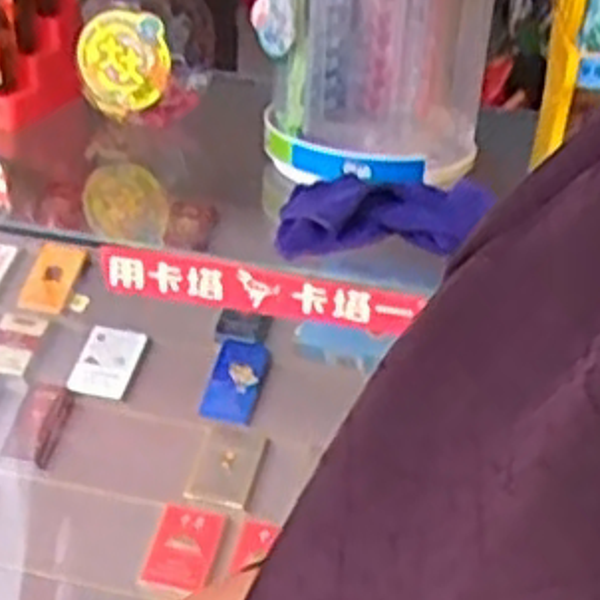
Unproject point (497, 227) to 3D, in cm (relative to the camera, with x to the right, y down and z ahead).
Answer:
(5.2, -1.9, 29.8)

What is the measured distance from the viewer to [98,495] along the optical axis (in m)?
1.211

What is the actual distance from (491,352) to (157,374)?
1.060m

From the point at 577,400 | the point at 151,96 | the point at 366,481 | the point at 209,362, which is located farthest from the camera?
the point at 209,362

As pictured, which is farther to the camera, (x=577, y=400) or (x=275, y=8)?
(x=275, y=8)

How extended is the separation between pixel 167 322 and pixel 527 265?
1.073m

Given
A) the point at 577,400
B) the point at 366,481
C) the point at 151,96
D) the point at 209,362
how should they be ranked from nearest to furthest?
the point at 577,400
the point at 366,481
the point at 151,96
the point at 209,362

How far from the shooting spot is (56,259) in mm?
1422

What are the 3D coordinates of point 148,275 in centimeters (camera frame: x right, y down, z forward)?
(-12.6, -2.0, 94.2)

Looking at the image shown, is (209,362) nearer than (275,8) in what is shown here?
No

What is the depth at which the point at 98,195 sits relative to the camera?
123.8 centimetres

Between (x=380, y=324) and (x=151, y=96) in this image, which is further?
(x=151, y=96)

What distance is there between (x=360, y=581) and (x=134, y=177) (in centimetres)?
101.2

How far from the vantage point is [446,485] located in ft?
0.836

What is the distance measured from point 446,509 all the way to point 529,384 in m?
0.035

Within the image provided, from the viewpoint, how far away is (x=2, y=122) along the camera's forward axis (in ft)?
4.015

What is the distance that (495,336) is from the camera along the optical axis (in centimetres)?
27.4

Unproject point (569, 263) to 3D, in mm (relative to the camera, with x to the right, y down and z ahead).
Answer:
(64, -9, 273)

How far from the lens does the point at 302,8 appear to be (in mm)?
1063

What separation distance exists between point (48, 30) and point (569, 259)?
1071mm

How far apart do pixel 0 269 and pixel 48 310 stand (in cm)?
12.6

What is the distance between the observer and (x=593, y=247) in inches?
10.65

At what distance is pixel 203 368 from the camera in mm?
1323
